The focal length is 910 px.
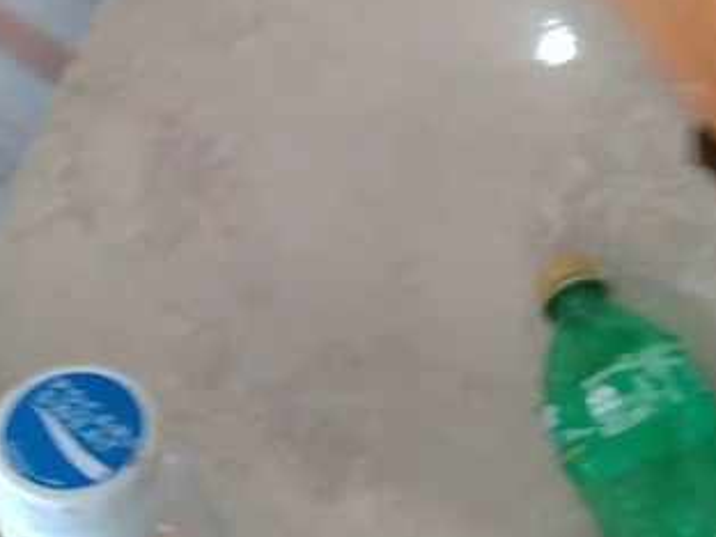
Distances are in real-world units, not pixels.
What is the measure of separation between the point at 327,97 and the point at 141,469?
44.2cm

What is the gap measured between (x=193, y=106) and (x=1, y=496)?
52.2 cm

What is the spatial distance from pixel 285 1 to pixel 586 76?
0.819ft

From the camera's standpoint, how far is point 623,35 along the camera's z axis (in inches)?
18.50

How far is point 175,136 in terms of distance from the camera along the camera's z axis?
0.651 m

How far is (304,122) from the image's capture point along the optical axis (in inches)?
22.88

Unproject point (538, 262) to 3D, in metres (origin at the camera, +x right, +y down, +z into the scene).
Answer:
(0.090, -0.003, 0.454)

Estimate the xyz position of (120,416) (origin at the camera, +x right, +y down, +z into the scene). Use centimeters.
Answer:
(-4.3, 2.7, 16.5)

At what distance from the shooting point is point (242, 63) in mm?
638

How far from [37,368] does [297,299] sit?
234 millimetres

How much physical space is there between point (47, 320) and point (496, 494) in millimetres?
383

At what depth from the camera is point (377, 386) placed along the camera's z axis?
19.01 inches

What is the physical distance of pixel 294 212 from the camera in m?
0.559

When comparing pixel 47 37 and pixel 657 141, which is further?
pixel 47 37

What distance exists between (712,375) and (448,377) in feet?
0.419

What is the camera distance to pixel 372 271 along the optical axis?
51.0 cm

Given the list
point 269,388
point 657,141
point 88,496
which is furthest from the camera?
point 269,388

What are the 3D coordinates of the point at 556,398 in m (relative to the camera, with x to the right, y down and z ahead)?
(0.084, 0.055, 0.387)

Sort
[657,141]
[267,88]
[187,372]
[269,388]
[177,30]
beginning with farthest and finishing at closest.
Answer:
[177,30], [267,88], [187,372], [269,388], [657,141]

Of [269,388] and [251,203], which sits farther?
[251,203]

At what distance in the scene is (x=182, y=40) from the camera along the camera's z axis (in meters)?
0.687

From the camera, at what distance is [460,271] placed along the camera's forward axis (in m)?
0.478
